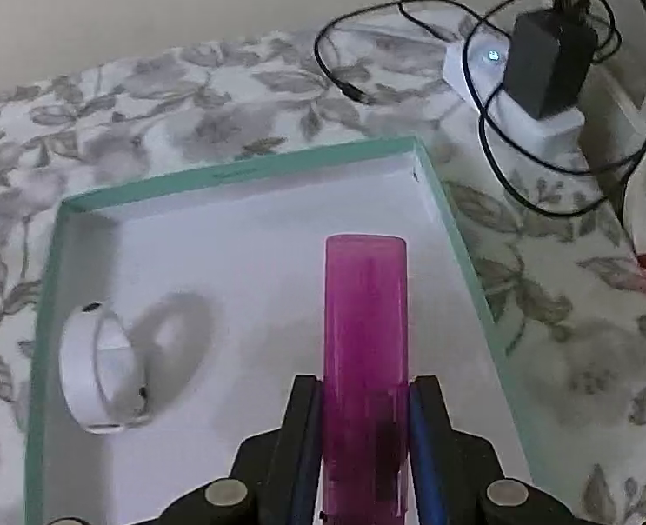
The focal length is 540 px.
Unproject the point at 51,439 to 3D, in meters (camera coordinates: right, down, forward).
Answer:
(-0.141, 0.091, 0.241)

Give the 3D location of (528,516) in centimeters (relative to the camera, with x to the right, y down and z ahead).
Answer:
(3.1, 3.9, 7.1)

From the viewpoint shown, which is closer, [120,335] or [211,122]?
[120,335]

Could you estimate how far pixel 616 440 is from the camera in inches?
9.10

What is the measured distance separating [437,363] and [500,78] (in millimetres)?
215

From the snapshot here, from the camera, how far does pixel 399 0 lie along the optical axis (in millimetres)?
480

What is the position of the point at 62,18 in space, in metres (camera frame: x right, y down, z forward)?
(-0.259, -0.235, 0.441)

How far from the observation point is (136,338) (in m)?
0.284

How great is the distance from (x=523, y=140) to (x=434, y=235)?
101mm

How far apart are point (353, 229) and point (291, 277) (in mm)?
48

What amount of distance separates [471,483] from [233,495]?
40 mm

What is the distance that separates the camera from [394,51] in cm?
42.5

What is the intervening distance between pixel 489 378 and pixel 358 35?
32.6cm

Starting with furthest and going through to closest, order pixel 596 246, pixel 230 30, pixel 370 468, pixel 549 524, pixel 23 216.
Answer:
pixel 230 30 > pixel 23 216 > pixel 596 246 > pixel 370 468 > pixel 549 524

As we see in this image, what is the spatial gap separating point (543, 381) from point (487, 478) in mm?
191

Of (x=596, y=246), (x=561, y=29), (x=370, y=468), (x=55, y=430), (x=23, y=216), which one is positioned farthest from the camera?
(x=23, y=216)

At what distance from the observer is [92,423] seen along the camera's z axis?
0.237 metres

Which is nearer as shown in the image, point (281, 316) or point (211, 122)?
point (281, 316)

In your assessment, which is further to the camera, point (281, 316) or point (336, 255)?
point (281, 316)

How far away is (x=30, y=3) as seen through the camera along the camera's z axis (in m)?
0.421

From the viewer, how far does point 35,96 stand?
1.438 ft

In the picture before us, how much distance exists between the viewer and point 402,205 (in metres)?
0.323

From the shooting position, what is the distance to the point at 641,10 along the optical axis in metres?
0.487
